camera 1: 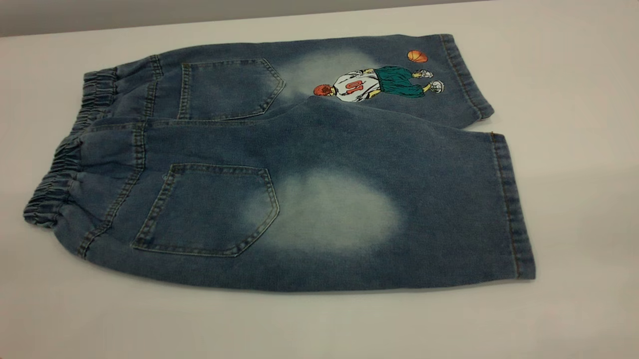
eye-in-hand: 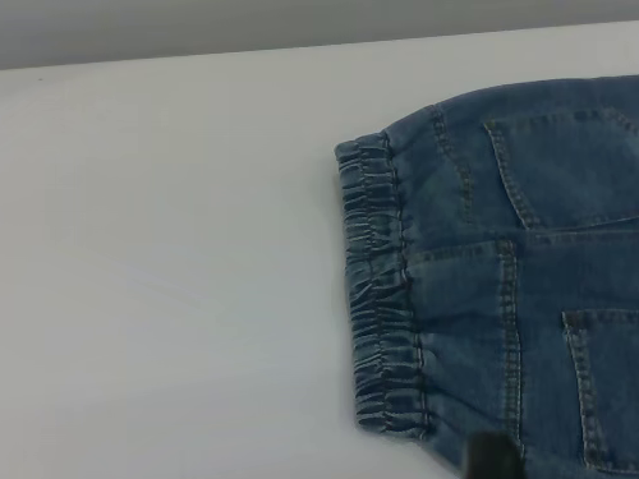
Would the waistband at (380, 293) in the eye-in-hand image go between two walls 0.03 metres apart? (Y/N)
N

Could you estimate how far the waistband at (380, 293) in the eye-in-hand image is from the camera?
About 0.520 metres

